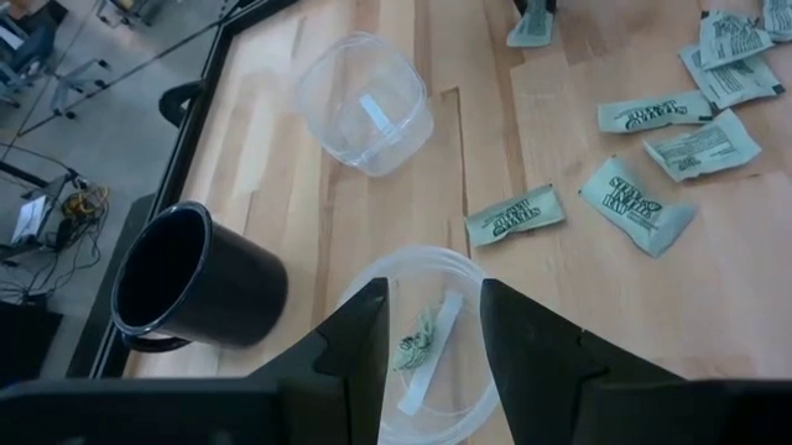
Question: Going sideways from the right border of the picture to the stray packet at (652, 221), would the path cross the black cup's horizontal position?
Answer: No

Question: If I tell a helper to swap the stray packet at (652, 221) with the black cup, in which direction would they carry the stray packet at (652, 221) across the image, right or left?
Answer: Left

